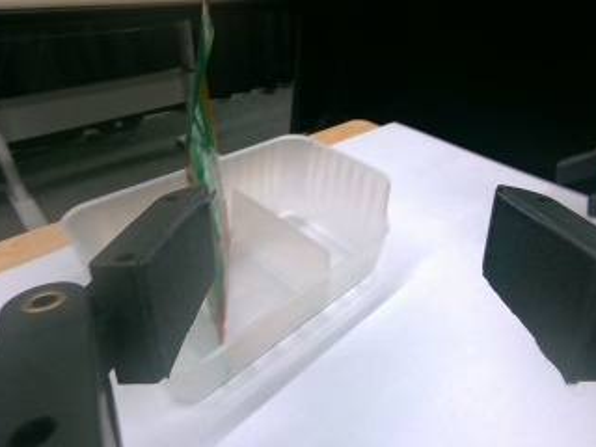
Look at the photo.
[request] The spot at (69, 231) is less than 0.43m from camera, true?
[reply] Yes.
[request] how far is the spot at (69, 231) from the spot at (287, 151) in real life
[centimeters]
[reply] Approx. 20.8cm.
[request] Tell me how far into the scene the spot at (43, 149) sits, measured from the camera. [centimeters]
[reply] Approx. 196.7cm.
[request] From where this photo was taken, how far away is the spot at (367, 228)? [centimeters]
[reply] Approx. 38.3cm.
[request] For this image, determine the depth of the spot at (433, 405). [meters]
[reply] Approx. 0.277m.
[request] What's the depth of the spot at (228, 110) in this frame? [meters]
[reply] Approx. 2.455m.
